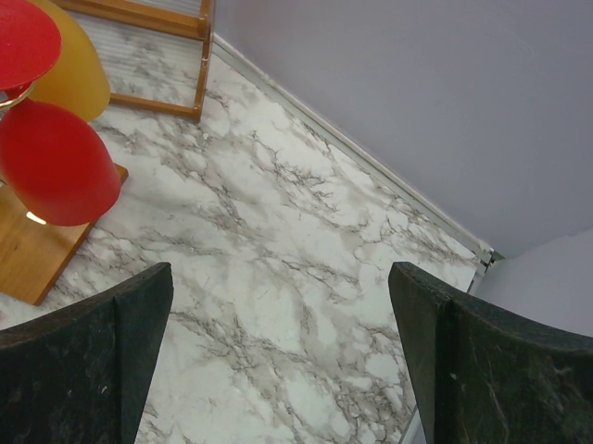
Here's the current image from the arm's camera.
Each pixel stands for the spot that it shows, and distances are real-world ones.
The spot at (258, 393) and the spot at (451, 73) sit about 19.8 inches from each other.
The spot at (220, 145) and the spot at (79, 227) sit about 9.5 inches from each other.
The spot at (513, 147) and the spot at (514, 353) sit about 21.0 inches from each other.
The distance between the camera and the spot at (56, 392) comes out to 3.0 inches.
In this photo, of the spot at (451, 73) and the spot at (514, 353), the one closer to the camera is the spot at (514, 353).
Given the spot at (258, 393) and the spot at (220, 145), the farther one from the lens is the spot at (220, 145).
